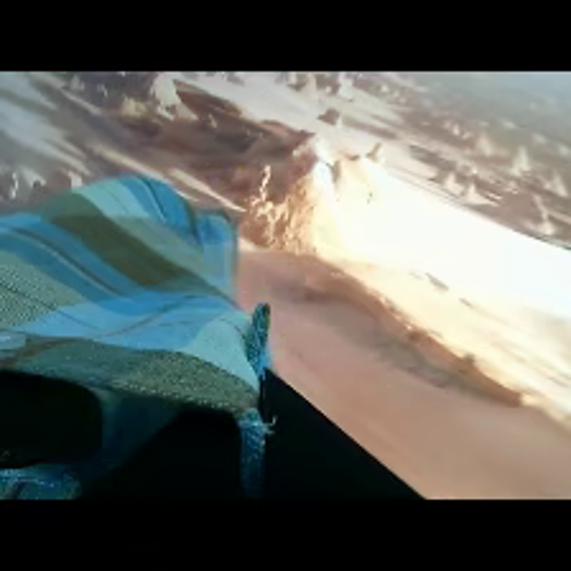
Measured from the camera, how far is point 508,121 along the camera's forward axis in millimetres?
569

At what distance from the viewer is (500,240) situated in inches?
20.81

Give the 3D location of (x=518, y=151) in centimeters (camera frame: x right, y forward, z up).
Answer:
(25.8, 55.9, 15.8)

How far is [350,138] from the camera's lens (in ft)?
1.906

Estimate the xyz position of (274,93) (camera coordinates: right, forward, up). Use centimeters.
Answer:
(2.7, 61.0, 23.4)

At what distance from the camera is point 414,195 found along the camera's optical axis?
0.555 m

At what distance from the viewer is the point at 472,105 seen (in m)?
0.579

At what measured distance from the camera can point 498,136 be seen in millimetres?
567

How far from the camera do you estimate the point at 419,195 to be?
0.554 meters

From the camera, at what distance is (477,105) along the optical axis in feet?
1.896

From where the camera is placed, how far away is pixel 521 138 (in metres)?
0.562
